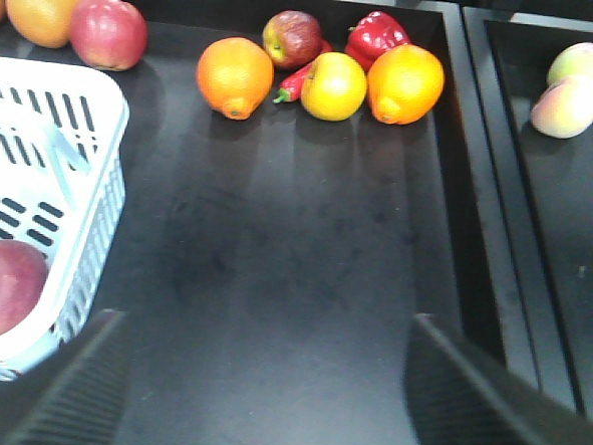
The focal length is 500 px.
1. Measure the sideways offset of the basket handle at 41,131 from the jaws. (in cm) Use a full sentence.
The lateral shift required before the jaws line up with the basket handle at 41,131 is 15.2 cm left.
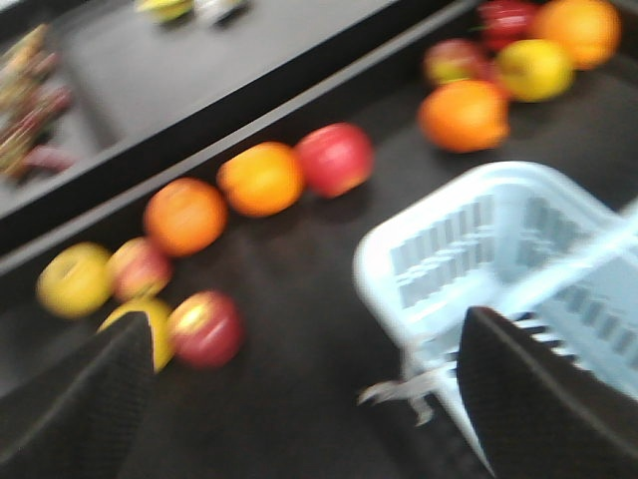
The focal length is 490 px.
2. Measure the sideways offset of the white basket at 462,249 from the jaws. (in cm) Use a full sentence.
The lateral shift required before the jaws line up with the white basket at 462,249 is 16.2 cm right.
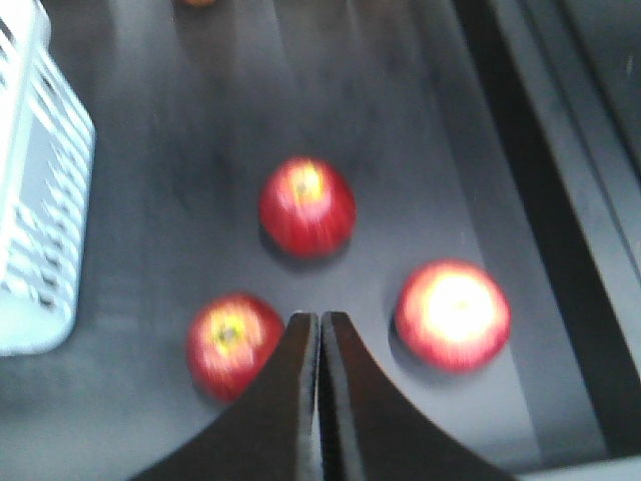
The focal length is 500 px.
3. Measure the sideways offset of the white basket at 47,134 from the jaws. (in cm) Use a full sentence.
The lateral shift required before the jaws line up with the white basket at 47,134 is 19.3 cm left.
